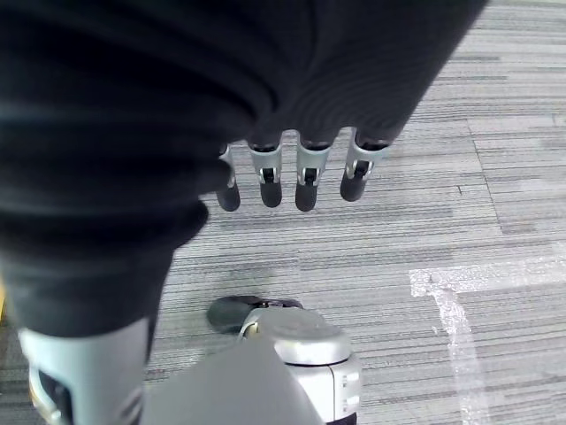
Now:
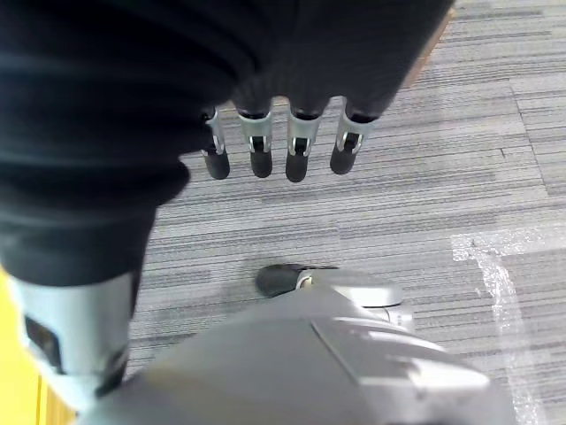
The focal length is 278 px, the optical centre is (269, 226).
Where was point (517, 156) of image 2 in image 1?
[474, 194]
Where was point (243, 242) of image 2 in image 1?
[197, 270]
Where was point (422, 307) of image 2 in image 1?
[380, 345]
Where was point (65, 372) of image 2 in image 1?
on the gripper
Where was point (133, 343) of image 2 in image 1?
hidden
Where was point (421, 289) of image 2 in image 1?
[379, 325]
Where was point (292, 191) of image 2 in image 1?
[253, 218]
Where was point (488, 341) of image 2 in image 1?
[444, 382]
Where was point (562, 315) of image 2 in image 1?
[515, 355]
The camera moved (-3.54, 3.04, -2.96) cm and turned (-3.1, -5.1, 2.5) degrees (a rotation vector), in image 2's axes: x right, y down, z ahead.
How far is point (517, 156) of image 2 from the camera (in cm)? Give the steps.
Same point in image 1: (474, 194)
Lens distortion: small
Without the rotation = (474, 194) rotated by (3.1, 5.1, -2.5) degrees = (515, 165)
Disparity in y = 165 - 156 = 9 px, too small to triangulate
Depth: about 66.3 cm
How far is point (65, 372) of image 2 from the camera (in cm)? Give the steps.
Same point in image 1: it moves with the camera, so can't triangulate
Depth: about 6.8 cm
